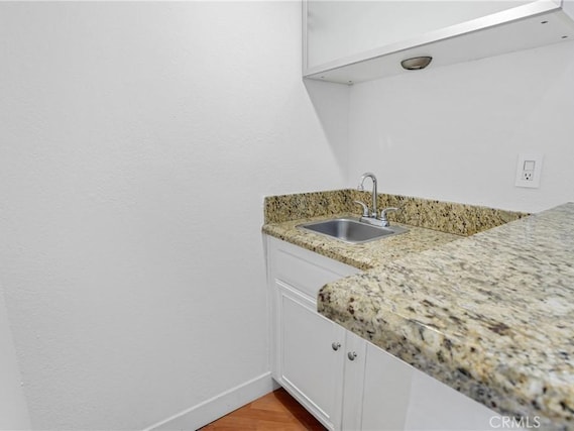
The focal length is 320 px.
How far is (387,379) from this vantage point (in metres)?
1.02

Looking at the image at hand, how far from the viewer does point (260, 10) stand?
1367 millimetres

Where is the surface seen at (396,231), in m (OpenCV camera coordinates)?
(0.50, 0.07, 1.45)

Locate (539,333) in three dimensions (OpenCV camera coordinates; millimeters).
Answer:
(261, 122, 325)

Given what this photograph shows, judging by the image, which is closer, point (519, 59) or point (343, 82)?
point (519, 59)

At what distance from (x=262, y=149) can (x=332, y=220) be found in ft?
1.70

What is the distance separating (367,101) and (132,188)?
1234 millimetres

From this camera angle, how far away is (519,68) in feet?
3.77

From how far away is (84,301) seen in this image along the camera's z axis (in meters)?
1.15

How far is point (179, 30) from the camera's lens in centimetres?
120

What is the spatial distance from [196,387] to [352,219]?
1.10 m

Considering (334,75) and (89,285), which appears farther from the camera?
(334,75)

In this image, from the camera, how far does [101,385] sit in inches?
47.8

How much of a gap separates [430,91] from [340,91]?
0.48 meters

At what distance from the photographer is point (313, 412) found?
4.57 feet

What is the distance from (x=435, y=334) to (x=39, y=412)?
54.7 inches

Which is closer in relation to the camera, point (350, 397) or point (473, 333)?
point (473, 333)

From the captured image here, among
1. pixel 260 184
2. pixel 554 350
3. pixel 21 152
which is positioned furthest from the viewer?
pixel 260 184

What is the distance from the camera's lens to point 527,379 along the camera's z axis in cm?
27

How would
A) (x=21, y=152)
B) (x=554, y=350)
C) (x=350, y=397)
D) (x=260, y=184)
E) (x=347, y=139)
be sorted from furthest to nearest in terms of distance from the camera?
(x=347, y=139), (x=260, y=184), (x=350, y=397), (x=21, y=152), (x=554, y=350)

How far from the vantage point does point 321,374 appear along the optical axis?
1.33 m

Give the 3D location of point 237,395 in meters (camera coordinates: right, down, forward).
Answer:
(-0.24, 0.88, 1.56)

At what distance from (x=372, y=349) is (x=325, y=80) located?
1.28 m
